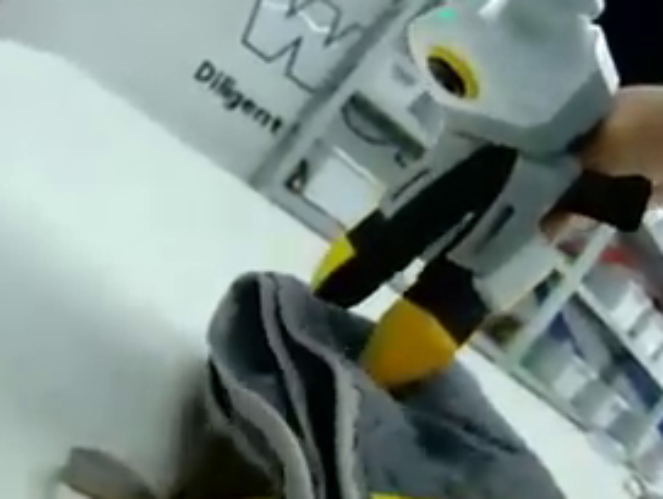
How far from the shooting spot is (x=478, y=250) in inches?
8.34

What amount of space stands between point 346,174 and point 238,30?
942 mm

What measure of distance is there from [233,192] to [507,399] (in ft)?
1.999

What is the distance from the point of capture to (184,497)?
14.2 cm

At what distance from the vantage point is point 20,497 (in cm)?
10.0

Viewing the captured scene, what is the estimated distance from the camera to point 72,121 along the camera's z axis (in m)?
0.477

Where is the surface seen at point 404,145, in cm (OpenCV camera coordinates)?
(40.1, -56.8, 278.3)

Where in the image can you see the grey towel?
(329, 443)

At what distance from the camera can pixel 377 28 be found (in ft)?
8.547

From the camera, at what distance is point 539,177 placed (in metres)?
0.209

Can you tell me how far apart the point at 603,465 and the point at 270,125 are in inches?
86.47

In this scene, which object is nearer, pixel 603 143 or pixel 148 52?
pixel 603 143

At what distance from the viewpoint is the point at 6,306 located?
0.162 metres

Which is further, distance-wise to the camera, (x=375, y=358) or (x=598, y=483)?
(x=598, y=483)

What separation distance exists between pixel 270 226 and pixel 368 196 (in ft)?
5.646

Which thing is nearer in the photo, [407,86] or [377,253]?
[377,253]

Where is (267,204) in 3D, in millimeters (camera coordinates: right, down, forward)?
(-120, -86, 976)

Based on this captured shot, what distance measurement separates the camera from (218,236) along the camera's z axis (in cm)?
48.4
